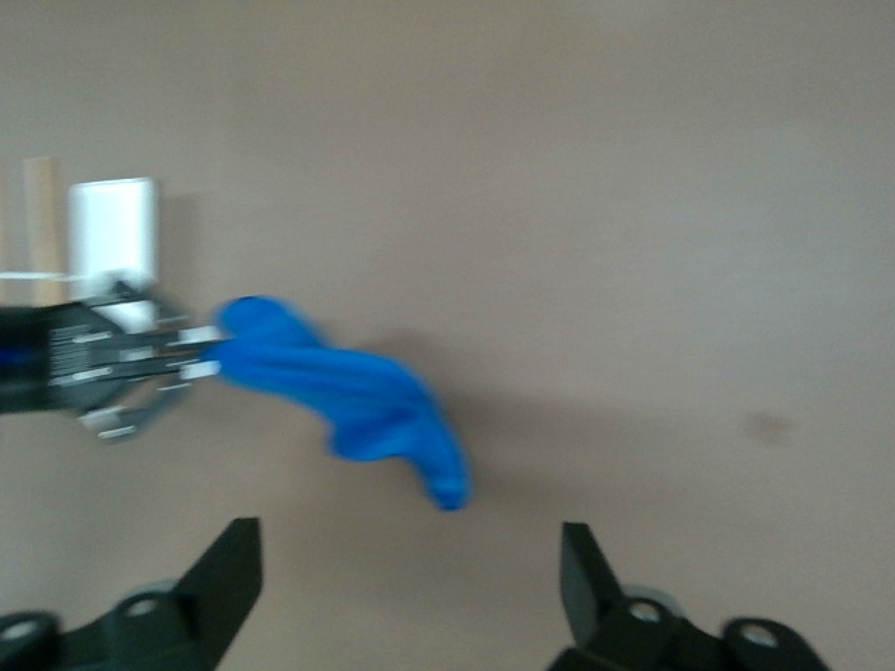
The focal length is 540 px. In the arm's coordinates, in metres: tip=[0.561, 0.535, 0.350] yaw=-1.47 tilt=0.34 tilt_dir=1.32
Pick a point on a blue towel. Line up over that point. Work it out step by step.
Blue towel: at (381, 411)
Where the gripper would land: (556, 399)
Gap right in the image ≈ -0.132 m
Gap up in the image ≈ 0.000 m
Image right, in the arm's axes = (cos(yaw), sin(yaw)) = (cos(-1.47), sin(-1.47)) = (0.101, -0.995)
Image up, in the arm's axes = (-sin(yaw), cos(yaw)) = (0.995, 0.101)
Move = gap right · image right + gap up · image up = -0.132 · (0.101, -0.995) + 0.000 · (0.995, 0.101) = (-0.013, 0.131) m
Target = tip + move = (0.561, 0.535) + (-0.013, 0.131) = (0.548, 0.666) m
Length of the move = √((-0.013)² + 0.131²) = 0.132 m
Already lined up (within 0.02 m)? 0.132 ≥ 0.02, so no
